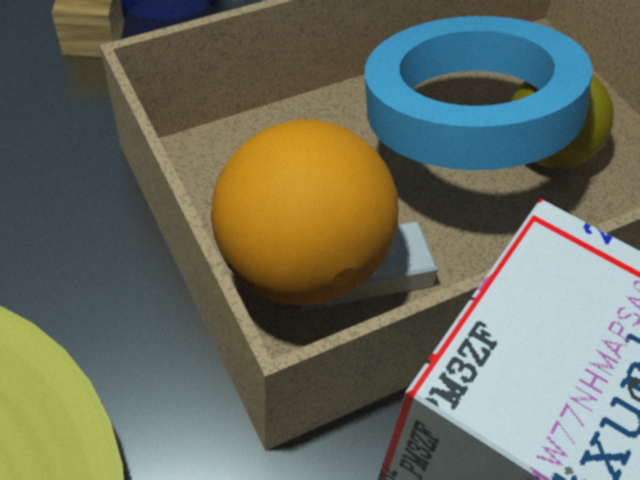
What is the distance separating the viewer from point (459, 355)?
17.8cm

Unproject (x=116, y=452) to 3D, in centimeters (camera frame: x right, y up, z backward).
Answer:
(-8.4, -8.8, -33.8)

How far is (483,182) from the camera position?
0.46 m

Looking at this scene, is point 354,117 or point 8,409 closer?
point 8,409

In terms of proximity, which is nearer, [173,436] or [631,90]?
[173,436]

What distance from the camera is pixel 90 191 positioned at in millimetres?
447

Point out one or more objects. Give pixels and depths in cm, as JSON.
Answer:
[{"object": "block", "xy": [87, 25], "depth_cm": 48.9}]

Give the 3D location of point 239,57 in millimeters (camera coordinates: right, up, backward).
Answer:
(-44, 101, -449)

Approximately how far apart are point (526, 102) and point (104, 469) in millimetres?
246

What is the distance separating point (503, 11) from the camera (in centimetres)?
52.5

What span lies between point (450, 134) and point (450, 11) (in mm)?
162

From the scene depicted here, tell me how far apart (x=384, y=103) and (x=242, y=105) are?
0.398 ft

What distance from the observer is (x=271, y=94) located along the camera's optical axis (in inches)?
19.06

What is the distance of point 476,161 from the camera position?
0.38 meters

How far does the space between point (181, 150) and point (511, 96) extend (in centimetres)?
20.5

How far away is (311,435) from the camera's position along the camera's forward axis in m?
0.37

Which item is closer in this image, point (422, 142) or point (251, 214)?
point (251, 214)

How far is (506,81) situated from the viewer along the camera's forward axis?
1.682 feet
